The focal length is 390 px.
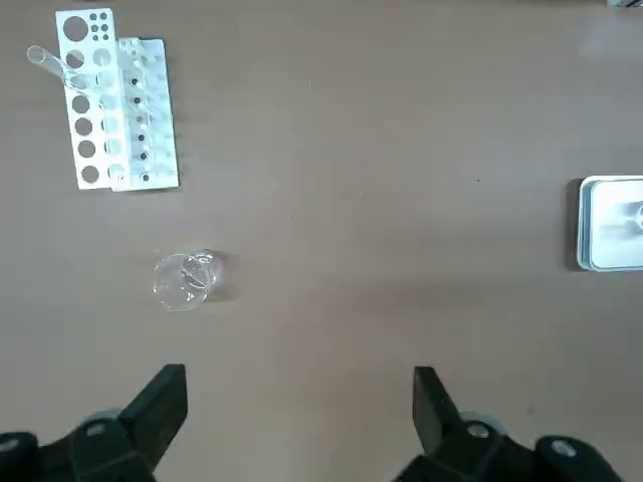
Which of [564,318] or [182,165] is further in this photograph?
[564,318]

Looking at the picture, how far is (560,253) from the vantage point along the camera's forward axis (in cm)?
63.0

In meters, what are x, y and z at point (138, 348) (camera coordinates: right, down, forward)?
(-0.299, 0.165, 0.626)

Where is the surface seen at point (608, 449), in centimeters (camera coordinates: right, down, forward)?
(49.0, 34.9, 66.5)

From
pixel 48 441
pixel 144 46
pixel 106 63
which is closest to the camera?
pixel 106 63

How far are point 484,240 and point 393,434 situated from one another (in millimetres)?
356

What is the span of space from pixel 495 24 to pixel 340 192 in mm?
351

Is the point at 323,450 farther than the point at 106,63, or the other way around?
the point at 323,450

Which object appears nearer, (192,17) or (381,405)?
(192,17)

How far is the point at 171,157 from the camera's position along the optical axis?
59.4cm

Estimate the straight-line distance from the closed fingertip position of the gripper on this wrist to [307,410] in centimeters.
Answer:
53.5

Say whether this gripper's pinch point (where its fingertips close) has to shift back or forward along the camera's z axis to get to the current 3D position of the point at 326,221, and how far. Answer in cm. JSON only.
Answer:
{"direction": "forward", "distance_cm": 45.9}

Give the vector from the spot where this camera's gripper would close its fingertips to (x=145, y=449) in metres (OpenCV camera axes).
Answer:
(-0.043, 0.007, -0.045)

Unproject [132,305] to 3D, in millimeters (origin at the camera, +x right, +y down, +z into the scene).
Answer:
(-305, 94, 619)

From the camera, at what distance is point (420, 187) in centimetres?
61.4

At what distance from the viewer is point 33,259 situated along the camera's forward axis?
0.608 meters

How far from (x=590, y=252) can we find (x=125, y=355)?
753 mm

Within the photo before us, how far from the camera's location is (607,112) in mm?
611

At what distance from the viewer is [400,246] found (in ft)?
2.040

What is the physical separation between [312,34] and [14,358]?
2.285 feet

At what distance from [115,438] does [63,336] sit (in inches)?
25.54

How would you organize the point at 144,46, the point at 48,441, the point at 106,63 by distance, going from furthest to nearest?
the point at 48,441 > the point at 144,46 > the point at 106,63

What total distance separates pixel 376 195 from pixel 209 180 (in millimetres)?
261

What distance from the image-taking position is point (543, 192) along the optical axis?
620 mm

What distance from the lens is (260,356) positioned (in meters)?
0.633

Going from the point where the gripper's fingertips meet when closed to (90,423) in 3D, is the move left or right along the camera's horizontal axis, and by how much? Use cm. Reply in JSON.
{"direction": "left", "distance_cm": 5.1}

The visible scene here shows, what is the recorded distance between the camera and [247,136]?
0.599 meters
